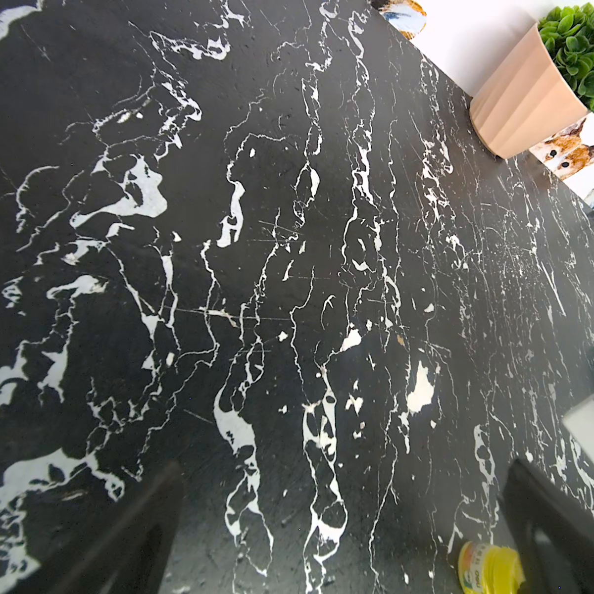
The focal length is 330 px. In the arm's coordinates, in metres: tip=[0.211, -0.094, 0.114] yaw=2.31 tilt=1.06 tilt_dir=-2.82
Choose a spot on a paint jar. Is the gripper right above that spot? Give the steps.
Paint jar: at (489, 566)
Going straight down, the gripper lands at: (229, 471)
Gap right in the picture ≈ 0.173 m
Gap up in the picture ≈ -0.055 m
Picture right, in the arm's axes = (cos(yaw), sin(yaw)) = (cos(2.31), sin(2.31)) = (-0.674, 0.739)
Picture up, in the arm's axes = (-sin(yaw), cos(yaw)) = (-0.739, -0.674)
Move = gap right × picture right + gap up × picture up = 0.173 × (-0.674, 0.739) + (-0.055) × (-0.739, -0.674) = (-0.076, 0.165) m
Target = tip + move = (0.211, -0.094) + (-0.076, 0.165) = (0.135, 0.071) m
Distance to move = √((-0.076)² + 0.165²) = 0.182 m
Lined up (within 0.02 m)? 0.182 ≥ 0.02, so no
